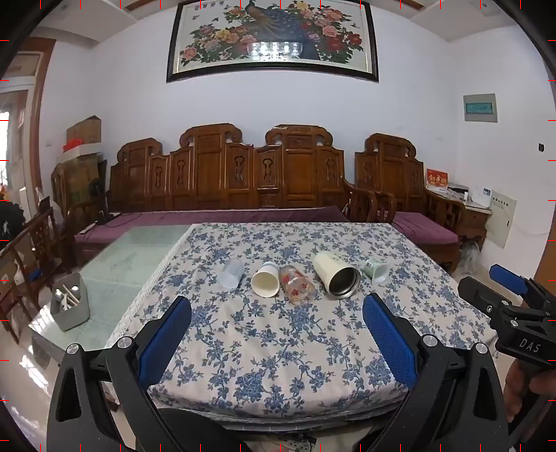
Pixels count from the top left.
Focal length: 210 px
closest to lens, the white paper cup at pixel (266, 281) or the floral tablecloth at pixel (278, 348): the floral tablecloth
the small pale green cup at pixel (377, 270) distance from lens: 54.7 cm
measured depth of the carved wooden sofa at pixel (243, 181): 157.4 cm
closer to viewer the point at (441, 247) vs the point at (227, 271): the point at (227, 271)
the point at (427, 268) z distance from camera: 61.1 cm
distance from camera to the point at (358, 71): 128.7 cm
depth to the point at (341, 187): 158.4 cm
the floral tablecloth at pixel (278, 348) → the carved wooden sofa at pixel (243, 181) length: 138.2 cm
